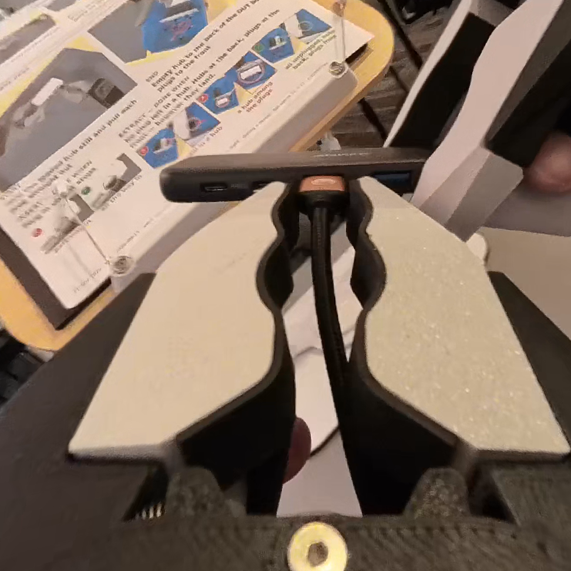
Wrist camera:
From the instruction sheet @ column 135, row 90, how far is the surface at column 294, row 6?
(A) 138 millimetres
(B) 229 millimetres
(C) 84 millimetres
A
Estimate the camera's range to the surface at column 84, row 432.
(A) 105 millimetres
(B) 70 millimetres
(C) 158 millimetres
B
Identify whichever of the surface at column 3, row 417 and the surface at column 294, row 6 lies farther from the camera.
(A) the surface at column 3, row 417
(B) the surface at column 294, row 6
B
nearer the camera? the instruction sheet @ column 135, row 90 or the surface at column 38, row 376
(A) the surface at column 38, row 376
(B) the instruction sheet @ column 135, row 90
A
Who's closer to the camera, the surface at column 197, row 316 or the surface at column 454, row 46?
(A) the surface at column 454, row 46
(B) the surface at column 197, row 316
B
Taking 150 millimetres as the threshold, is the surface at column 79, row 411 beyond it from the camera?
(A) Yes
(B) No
B
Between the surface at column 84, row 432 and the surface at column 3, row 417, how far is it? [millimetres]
12 millimetres
